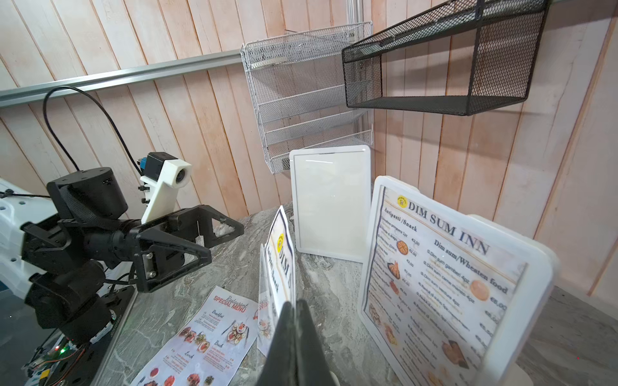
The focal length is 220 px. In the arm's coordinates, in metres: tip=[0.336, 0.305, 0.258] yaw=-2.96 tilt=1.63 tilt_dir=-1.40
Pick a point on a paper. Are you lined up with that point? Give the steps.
Paper: at (202, 354)
Going straight down, the gripper lands: below the image
Error right in the image ≈ -0.197 m
Error up in the image ≈ 0.148 m
Image right, in the arm's axes = (cos(yaw), sin(yaw)) = (cos(-2.96), sin(-2.96)) = (-0.984, -0.181)
Image up, in the arm's axes = (-sin(yaw), cos(yaw)) = (0.181, -0.984)
Move = error right × image right + error up × image up = -0.197 × (-0.984, -0.181) + 0.148 × (0.181, -0.984) = (0.221, -0.110) m
Target = tip + move = (0.336, 0.305) + (0.221, -0.110) = (0.557, 0.195) m
Length of the move = √(0.221² + (-0.110)²) = 0.247 m
Lined up (within 0.02 m)? 0.247 ≥ 0.02, so no
